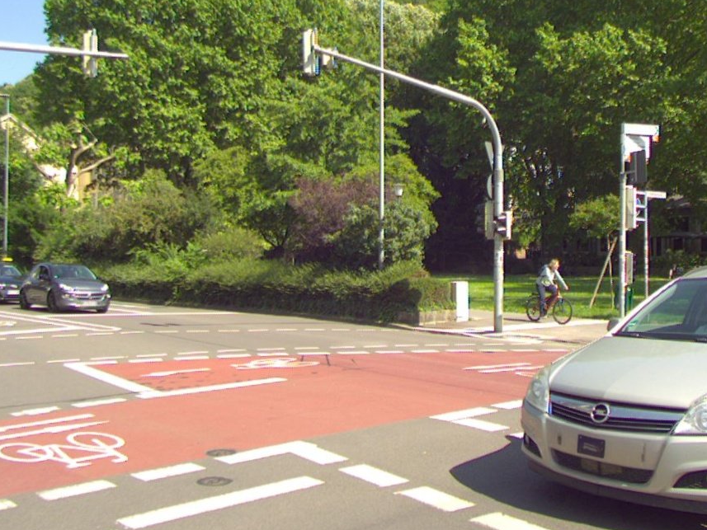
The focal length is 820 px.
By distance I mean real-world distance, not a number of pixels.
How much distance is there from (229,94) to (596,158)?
31.1m

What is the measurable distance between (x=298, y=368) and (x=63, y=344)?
5.64 meters

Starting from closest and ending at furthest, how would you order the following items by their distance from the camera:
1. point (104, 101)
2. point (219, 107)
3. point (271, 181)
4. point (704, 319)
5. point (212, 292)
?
point (704, 319) < point (212, 292) < point (271, 181) < point (104, 101) < point (219, 107)

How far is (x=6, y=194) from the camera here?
157 feet

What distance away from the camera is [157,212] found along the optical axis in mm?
34655

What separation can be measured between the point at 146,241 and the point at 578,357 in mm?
30805

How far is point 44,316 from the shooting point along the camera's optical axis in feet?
71.0

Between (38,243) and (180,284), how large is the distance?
13.4 m

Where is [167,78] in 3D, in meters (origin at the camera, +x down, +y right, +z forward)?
(-15.17, -15.67, 68.55)

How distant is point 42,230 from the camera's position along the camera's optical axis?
42372 millimetres

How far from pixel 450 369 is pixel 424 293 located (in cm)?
1014

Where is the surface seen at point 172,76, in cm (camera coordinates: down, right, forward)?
(-1557, -1548, 6961)

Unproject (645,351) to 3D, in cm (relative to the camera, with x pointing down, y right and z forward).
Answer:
(52, 184, 522)

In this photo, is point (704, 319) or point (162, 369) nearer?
point (704, 319)

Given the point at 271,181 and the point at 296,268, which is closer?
the point at 296,268

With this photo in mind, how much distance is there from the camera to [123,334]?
655 inches

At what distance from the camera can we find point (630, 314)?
20.5 ft

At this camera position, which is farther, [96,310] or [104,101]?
[104,101]

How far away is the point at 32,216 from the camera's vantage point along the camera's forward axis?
41.9 metres

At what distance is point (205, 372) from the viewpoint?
1100 centimetres

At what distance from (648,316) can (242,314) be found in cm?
1892

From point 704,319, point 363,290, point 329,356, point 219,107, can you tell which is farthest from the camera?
point 219,107

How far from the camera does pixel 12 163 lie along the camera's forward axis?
46.1 metres
